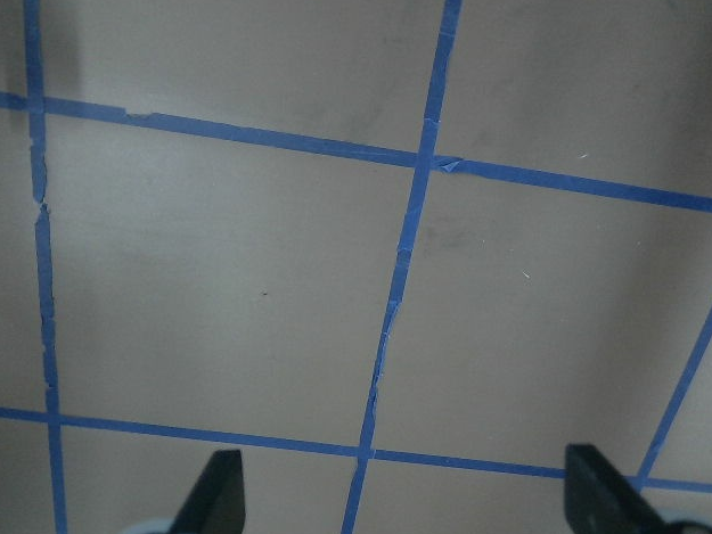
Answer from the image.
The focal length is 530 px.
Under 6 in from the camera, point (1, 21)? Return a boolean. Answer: false
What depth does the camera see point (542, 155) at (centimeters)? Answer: 34.0 cm
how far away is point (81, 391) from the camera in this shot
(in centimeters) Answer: 39.8 cm
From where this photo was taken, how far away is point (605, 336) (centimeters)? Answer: 39.0 cm
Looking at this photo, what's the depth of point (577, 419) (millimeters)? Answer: 416 mm
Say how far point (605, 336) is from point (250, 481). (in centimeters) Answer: 30.1 cm
